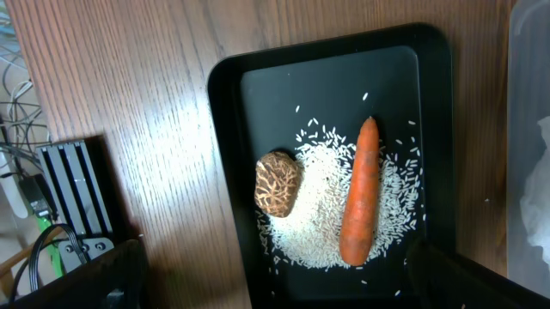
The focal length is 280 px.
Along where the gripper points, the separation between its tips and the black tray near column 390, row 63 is 17.7 centimetres.
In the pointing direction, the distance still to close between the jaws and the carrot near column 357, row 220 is 12.7 centimetres.
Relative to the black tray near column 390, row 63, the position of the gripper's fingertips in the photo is lower.
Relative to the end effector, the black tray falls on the right.
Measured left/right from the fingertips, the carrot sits 7.3 centimetres to the right.
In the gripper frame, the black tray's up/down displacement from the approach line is 3.9 centimetres up.
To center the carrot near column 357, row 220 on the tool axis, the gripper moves 7.3 centimetres to the right and 8.9 centimetres down.
